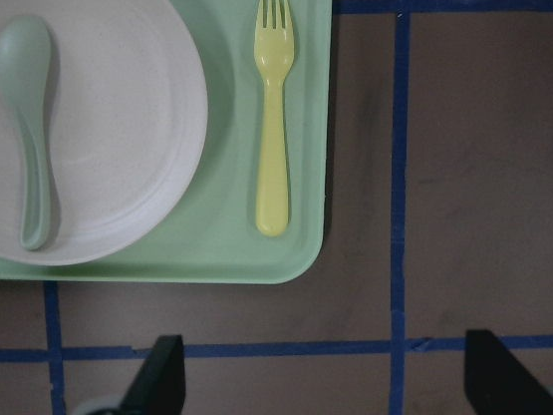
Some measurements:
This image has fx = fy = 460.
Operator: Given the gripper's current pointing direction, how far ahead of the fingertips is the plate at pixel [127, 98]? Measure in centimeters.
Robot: 15.7 cm
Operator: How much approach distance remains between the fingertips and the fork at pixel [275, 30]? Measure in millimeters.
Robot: 154 mm
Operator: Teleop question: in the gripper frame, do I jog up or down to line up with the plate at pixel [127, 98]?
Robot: up
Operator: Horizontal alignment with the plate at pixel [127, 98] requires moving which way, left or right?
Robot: left
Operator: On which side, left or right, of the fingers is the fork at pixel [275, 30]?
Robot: left
